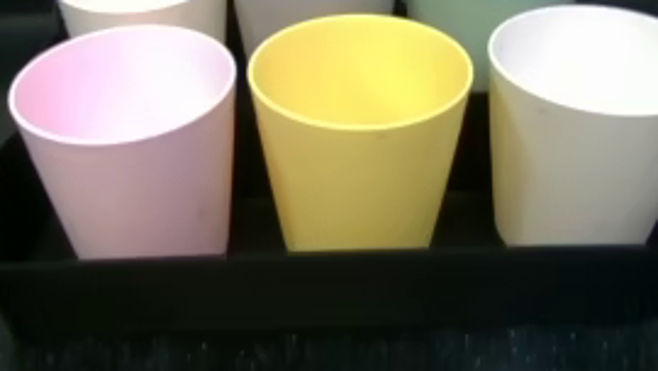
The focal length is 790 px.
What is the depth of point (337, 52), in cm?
29.8
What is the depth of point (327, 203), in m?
0.260
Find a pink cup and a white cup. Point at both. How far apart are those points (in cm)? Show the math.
Pink cup: pixel (125, 93), depth ≈ 30.7 cm
White cup: pixel (608, 76), depth ≈ 28.7 cm
Gap across the image ≈ 18.0 cm
Depth gap = 30.7 − 28.7 = 2.0 cm
Straight-line distance = √(gap across the image² + depth gap²) = √(18.0² + 2.0²) = 18.1 cm
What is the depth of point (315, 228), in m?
0.271
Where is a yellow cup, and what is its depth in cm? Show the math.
Pixel: (357, 76)
Edges: (359, 15), (364, 247)
Size in pixels = √((364 − 359)² + (247 − 15)²) = 232 px
Physical size ≈ 8.6 cm
Depth = focal length × physical size ÷ size in pixels = 790 × 8.6 ÷ 232 = 29.3 cm
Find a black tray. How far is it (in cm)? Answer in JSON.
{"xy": [476, 281], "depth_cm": 26.7}
